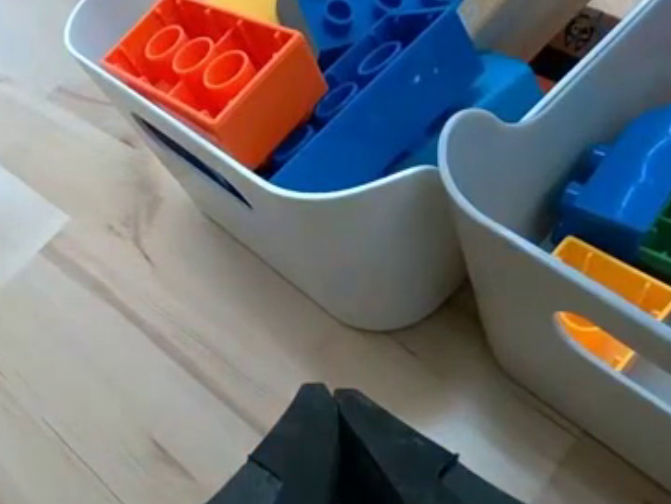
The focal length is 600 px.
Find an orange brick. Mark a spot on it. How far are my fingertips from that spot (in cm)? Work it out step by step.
Where the fingertips would meet: at (334, 409), depth ≈ 10.9 cm
Orange brick: at (217, 63), depth ≈ 15.4 cm
Forward = object depth − fingertip depth = 15.4 − 10.9 = 4.5 cm
Right of the fingertips ≈ -2.5 cm
Down from the fingertips ≈ -8.1 cm
Distance = √(forward² + right² + down²) = √(4.5² + (-2.5)² + (-8.1)²) = 9.6 cm
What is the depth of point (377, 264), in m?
0.157
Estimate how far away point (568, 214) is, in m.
0.171
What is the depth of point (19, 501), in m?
0.207
